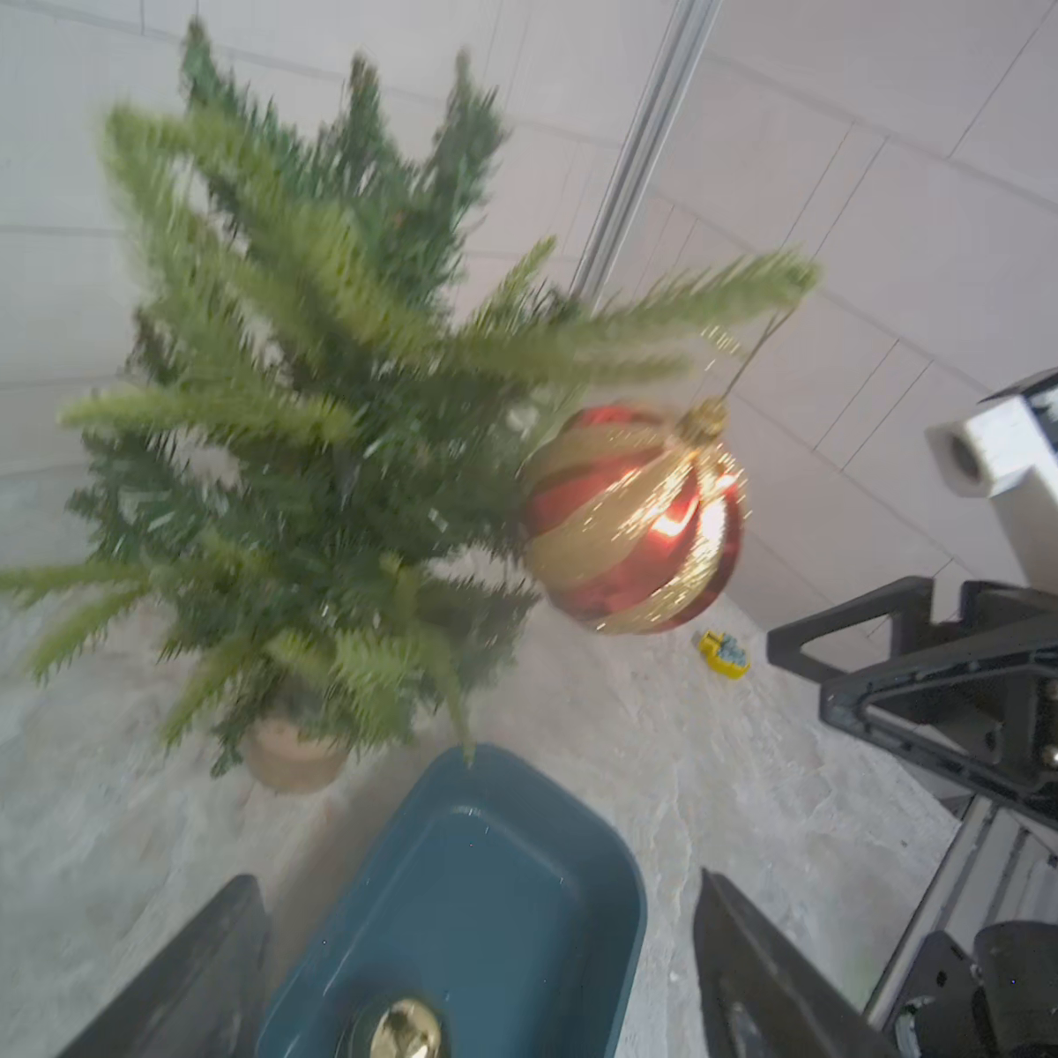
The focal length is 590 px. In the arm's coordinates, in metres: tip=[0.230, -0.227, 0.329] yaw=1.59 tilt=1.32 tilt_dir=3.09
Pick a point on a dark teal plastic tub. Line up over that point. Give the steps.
Dark teal plastic tub: at (490, 912)
Where the gripper would land: below the picture
Gap right in the picture ≈ 0.103 m
Gap up in the picture ≈ 0.111 m
Picture right, in the arm's axes = (cos(yaw), sin(yaw)) = (cos(1.59), sin(1.59)) = (-0.019, 1.000)
Picture up, in the arm's axes = (-sin(yaw), cos(yaw)) = (-1.000, -0.019)
Move = gap right × picture right + gap up × picture up = 0.103 × (-0.019, 1.000) + 0.111 × (-1.000, -0.019) = (-0.113, 0.101) m
Target = tip + move = (0.230, -0.227) + (-0.113, 0.101) = (0.117, -0.126) m
Distance to move = √((-0.113)² + 0.101²) = 0.152 m
Already lined up (within 0.02 m)? 0.152 ≥ 0.02, so no
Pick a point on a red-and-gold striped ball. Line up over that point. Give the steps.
Red-and-gold striped ball: at (637, 482)
Where the gripper would land: below the picture
Gap right in the picture ≈ 0.045 m
Gap up in the picture ≈ 0.109 m
Picture right, in the arm's axes = (cos(yaw), sin(yaw)) = (cos(1.59), sin(1.59)) = (-0.019, 1.000)
Picture up, in the arm's axes = (-sin(yaw), cos(yaw)) = (-1.000, -0.019)
Move = gap right × picture right + gap up × picture up = 0.045 × (-0.019, 1.000) + 0.109 × (-1.000, -0.019) = (-0.110, 0.043) m
Target = tip + move = (0.230, -0.227) + (-0.110, 0.043) = (0.120, -0.184) m
Distance to move = √((-0.110)² + 0.043²) = 0.118 m
Already lined up (within 0.02 m)? 0.118 ≥ 0.02, so no
